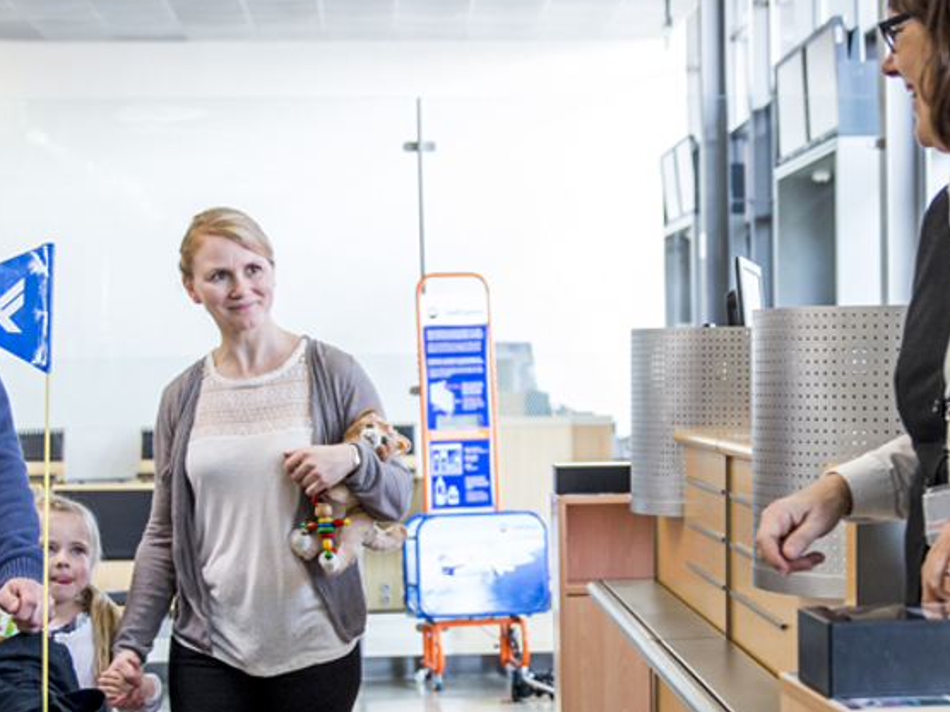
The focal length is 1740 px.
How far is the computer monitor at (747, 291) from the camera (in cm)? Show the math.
Endpoints: (743, 256), (743, 325)
Physical size ≈ 15.6 cm
Size in the image = 325 − 256 = 69 px
Depth = focal length × physical size ÷ size in the image = 1740 × 15.6 ÷ 69 = 393.4 cm
